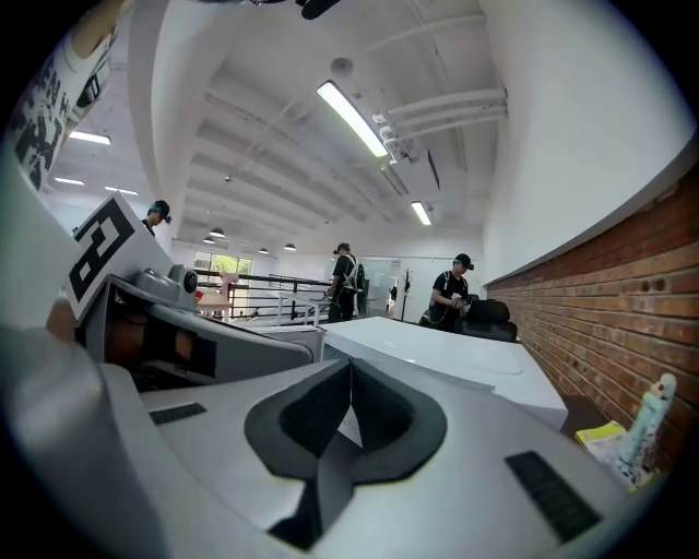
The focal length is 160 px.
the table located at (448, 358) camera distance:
0.8 feet
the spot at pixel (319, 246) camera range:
17.8 feet
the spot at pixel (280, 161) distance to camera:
9.6 feet
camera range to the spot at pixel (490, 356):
0.8 feet
